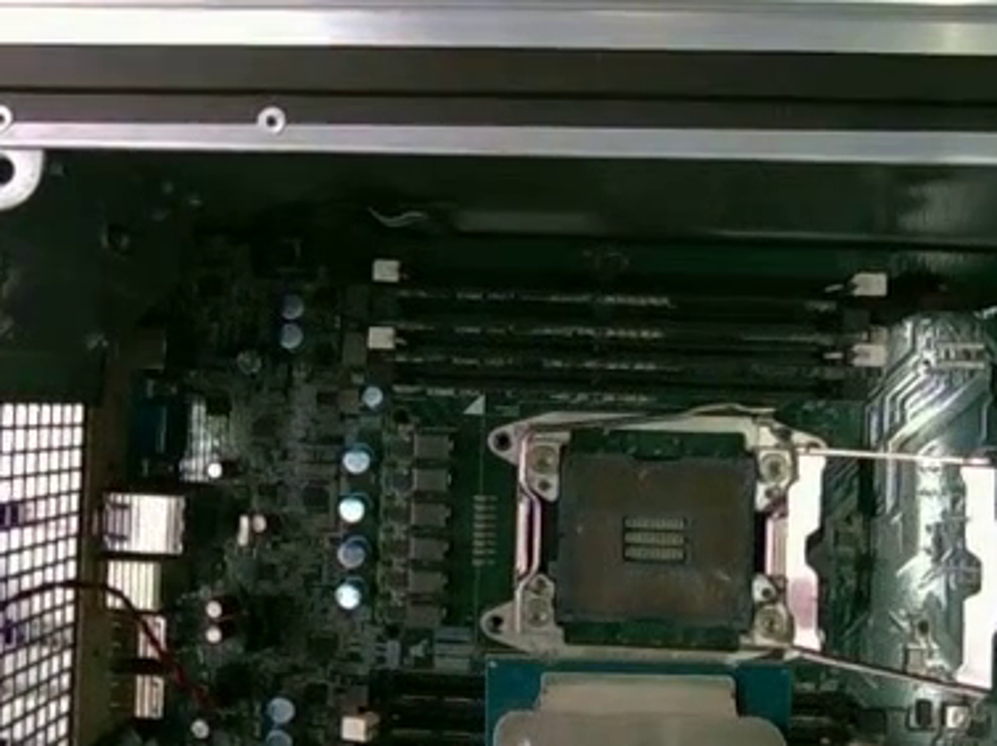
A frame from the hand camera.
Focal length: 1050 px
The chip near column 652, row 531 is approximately 59 millimetres in width.
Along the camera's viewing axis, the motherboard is 320 millimetres out.
